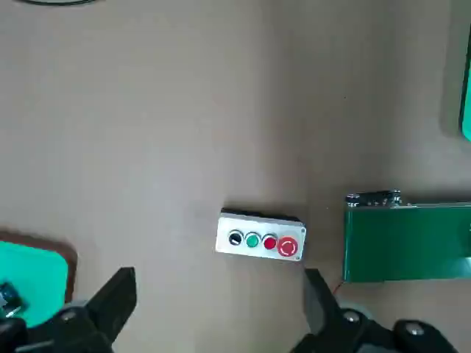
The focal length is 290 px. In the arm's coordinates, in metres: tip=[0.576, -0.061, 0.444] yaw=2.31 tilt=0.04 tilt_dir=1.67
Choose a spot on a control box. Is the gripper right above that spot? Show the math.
Control box: at (246, 233)
Where the gripper would land: (229, 173)
Gap right in the picture: about 0.031 m
Gap up in the picture: about -0.109 m
Picture right, in the arm's axes = (cos(yaw), sin(yaw)) = (cos(2.31), sin(2.31)) = (-0.674, 0.739)
Picture up, in the arm's axes = (-sin(yaw), cos(yaw)) = (-0.739, -0.674)
Move = gap right * picture right + gap up * picture up = 0.031 * (-0.674, 0.739) + (-0.109) * (-0.739, -0.674) = (0.060, 0.096) m
Goal = tip + move = (0.576, -0.061) + (0.060, 0.096) = (0.636, 0.035) m
Distance to move = sqrt(0.060^2 + 0.096^2) = 0.113 m
Lined up (within 0.02 m)? 0.113 >= 0.02, so no
